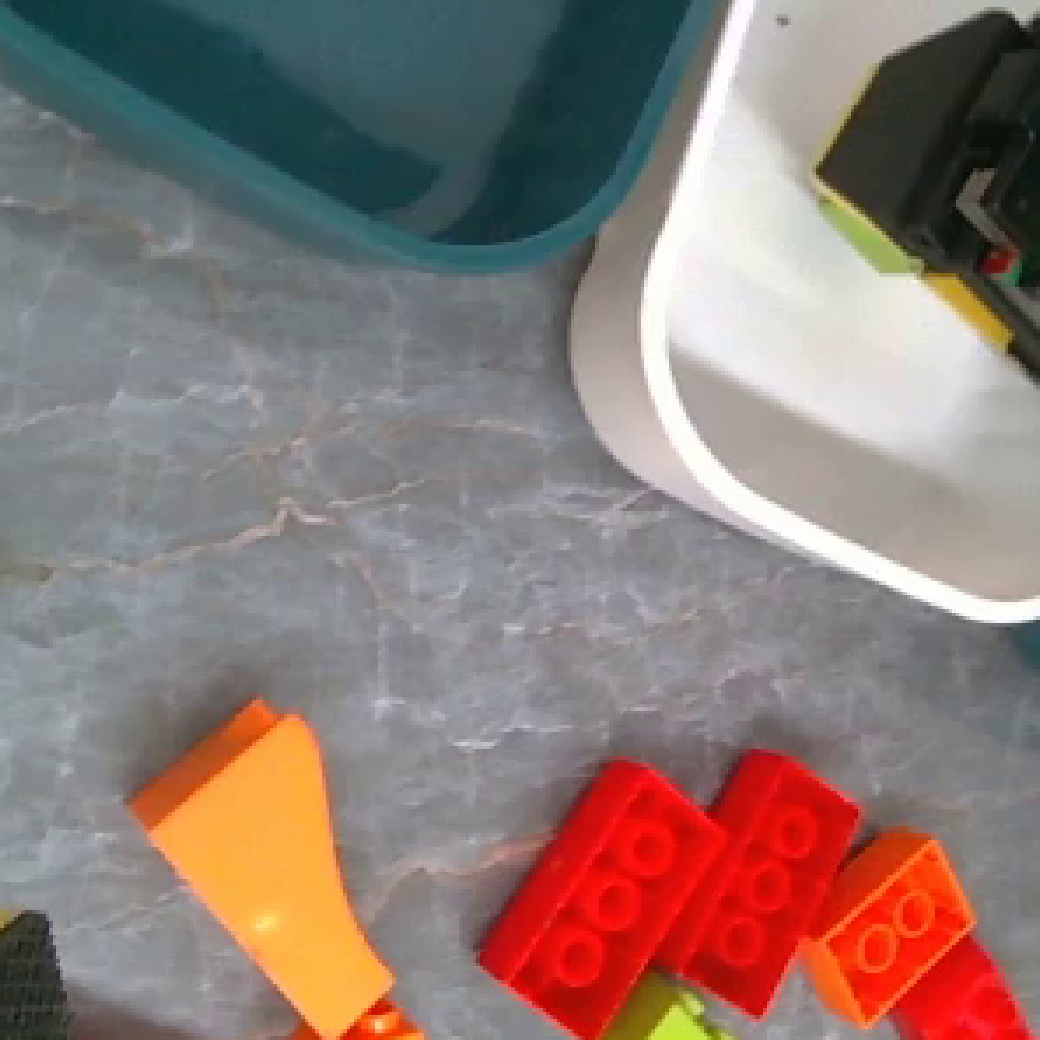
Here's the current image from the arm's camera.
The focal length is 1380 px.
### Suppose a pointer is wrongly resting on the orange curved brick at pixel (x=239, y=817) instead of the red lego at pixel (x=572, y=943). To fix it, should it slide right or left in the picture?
right

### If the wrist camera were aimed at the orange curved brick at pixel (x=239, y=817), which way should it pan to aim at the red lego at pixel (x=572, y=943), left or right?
right

